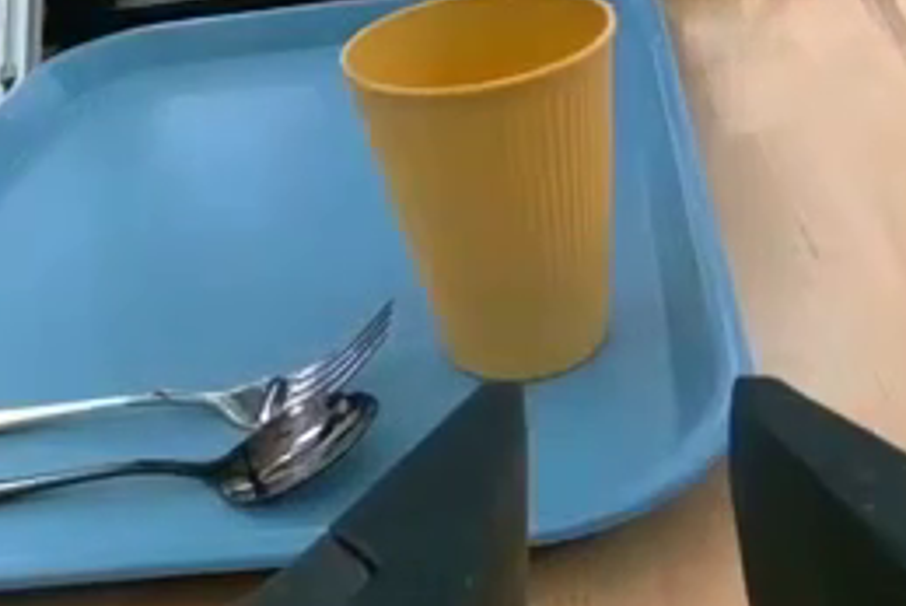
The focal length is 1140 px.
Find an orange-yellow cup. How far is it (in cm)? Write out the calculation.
Pixel: (505, 267)
Edge pixels: (386, 183), (610, 183)
Size in pixels = 610 - 386 = 224 px
True size: about 6.6 cm
Depth = focal length * true size / size in pixels = 1140 * 6.6 / 224 = 33.6 cm
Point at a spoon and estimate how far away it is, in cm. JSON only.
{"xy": [295, 450], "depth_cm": 32.1}
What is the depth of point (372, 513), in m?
0.076
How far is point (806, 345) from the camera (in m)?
0.361
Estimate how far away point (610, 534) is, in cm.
30.1
